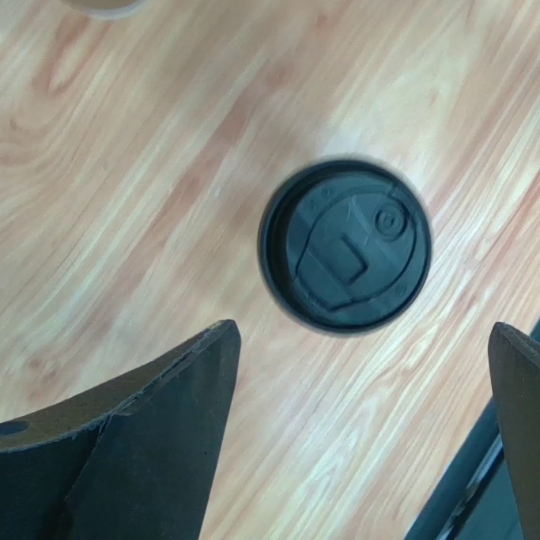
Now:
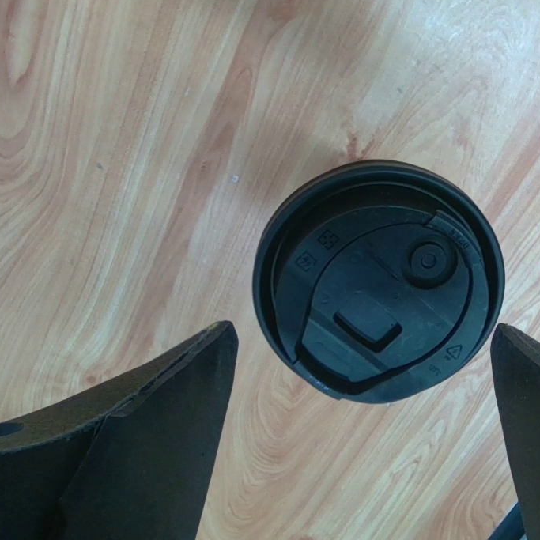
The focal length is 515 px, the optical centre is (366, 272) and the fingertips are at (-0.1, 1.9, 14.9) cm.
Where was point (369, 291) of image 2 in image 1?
[349, 237]
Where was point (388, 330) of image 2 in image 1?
[358, 268]
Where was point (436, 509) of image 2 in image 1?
[344, 527]
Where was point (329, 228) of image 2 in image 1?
[327, 185]
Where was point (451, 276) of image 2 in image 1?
[402, 234]
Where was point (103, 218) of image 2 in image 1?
[95, 209]
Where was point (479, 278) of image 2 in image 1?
[420, 239]
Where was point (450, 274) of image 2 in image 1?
[401, 233]
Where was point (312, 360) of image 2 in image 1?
[305, 284]
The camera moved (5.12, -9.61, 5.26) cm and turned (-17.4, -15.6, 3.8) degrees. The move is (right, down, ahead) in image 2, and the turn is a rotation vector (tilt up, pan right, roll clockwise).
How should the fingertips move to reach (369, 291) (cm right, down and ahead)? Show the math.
Same point in image 1: (349, 237)
Lens distortion: small
Without the rotation = (349, 237) rotated by (17.4, 15.6, -3.8) degrees = (488, 63)
Shift in y = 63 - 291 = -228 px
Pixels from centre = 63 - 272 = -209 px
Depth = (focal length · move down - pixels from centre · move ahead) / shift = (515 · (-9.61) - (-209) · 5.26) / (-228) = (-4949.15 - (-1099.34)) / (-228) = -3849.81 / (-228) = 16.9 cm
Right of the camera = (x - centre x) · depth / focal length = (369 - 366) · 16.9 / 515 = 0.1 cm
Down from the camera = (y - centre y) · depth / focal length = (291 - 272) · 16.9 / 515 = 0.6 cm
Offset = (right, down, depth) - fingertips = (0.1, 0.6, 16.9) - (-0.1, 1.9, 14.9) = (0.2, -1.3, 2.0) cm
Between the fingers? no
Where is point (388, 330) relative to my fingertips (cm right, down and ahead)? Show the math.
Same point in image 1: (358, 268)
Lens distortion: small
Without the rotation = (358, 268) rotated by (17.4, 15.6, -3.8) degrees = (500, 98)
Shift in y = 98 - 330 = -232 px
Pixels from centre = 98 - 272 = -174 px
Depth = (focal length · move down - pixels from centre · move ahead) / shift = (515 · (-9.61) - (-174) · 5.26) / (-232) = (-4949.15 - (-915.24)) / (-232) = -4033.91 / (-232) = 17.4 cm
Right of the camera = (x - centre x) · depth / focal length = (388 - 366) · 17.4 / 515 = 0.7 cm
Down from the camera = (y - centre y) · depth / focal length = (330 - 272) · 17.4 / 515 = 2.0 cm
Offset = (right, down, depth) - fingertips = (0.7, 2.0, 17.4) - (-0.1, 1.9, 14.9) = (0.8, 0.1, 2.5) cm
Between the fingers? no
